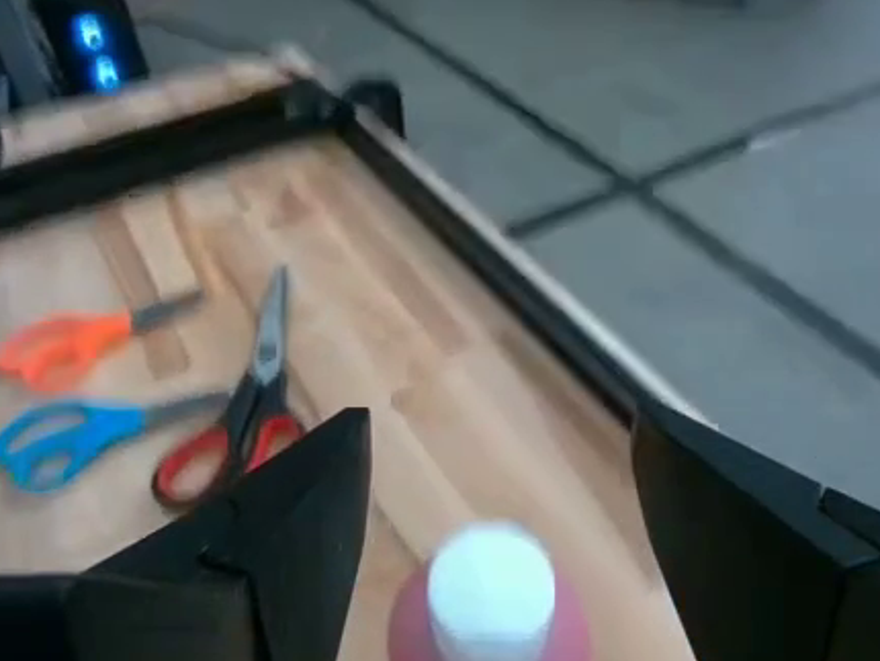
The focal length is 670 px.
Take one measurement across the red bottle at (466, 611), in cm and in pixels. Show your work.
Physical span ≈ 4.6 cm
Endpoints: (391, 611), (582, 611)
Span in the image = 582 − 391 = 191 px
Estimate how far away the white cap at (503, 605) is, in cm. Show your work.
Physical span ≈ 2.6 cm
Endpoints: (428, 605), (553, 605)
Span in the image = 553 − 428 = 125 px
Distance from the camera = focal length × physical span / span in the image = 670 × 2.6 / 125 = 13.9 cm
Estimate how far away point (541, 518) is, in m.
0.328
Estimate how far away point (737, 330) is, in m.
1.607
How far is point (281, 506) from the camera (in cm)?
7.1
